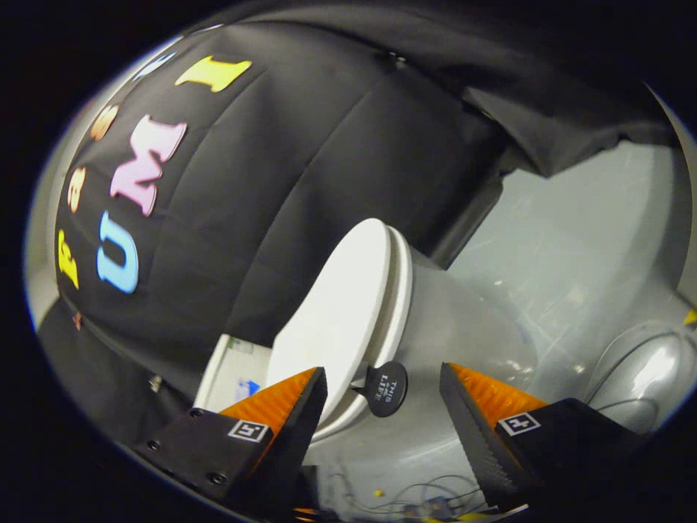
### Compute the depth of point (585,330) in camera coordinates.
9 inches

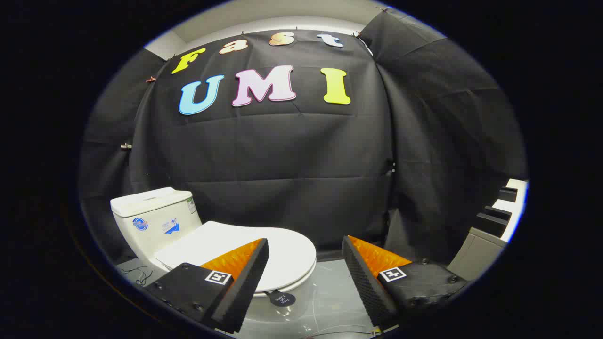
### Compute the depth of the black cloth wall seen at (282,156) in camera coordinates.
30 inches

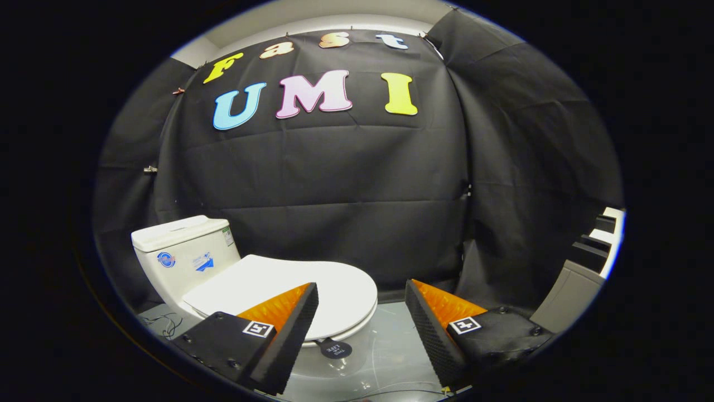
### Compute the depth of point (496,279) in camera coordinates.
24 inches

